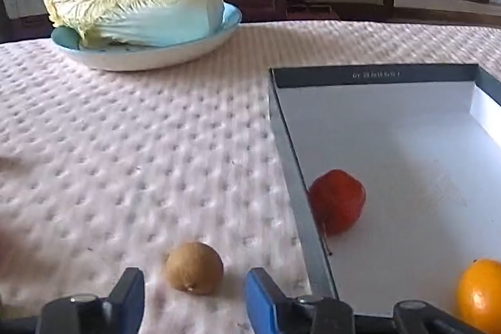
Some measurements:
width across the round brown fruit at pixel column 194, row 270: 1 inch
